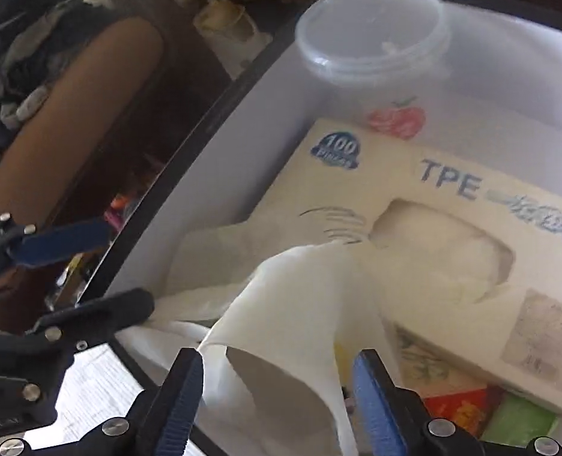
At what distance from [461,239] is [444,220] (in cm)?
1.8

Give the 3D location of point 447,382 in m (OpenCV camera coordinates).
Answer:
(0.106, 0.096, 0.204)

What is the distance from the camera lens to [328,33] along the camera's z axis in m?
0.236

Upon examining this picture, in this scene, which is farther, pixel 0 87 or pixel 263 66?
pixel 0 87

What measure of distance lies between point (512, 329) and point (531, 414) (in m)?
0.059

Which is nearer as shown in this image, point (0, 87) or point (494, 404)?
point (494, 404)

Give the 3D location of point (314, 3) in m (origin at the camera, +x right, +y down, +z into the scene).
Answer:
(0.025, -0.170, 0.243)

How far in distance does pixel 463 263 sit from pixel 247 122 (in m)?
0.175

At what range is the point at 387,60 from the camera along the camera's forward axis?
213mm

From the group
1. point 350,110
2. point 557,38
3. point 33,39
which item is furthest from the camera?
point 33,39

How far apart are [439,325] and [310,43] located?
0.668ft

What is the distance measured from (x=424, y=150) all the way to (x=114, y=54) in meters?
0.724

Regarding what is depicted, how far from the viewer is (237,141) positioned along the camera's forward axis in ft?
0.847

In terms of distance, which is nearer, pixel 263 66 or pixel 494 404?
pixel 494 404

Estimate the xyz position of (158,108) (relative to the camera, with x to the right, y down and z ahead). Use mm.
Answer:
(-295, -292, 834)

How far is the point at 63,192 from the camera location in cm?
72.3

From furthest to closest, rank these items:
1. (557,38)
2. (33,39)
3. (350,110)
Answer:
1. (33,39)
2. (350,110)
3. (557,38)

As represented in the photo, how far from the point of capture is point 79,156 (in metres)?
0.722

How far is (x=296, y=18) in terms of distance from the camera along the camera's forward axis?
0.253m

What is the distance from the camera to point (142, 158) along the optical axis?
2.821 feet

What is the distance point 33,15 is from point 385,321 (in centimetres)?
98.8

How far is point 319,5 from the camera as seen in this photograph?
242 mm

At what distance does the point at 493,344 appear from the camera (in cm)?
18.7
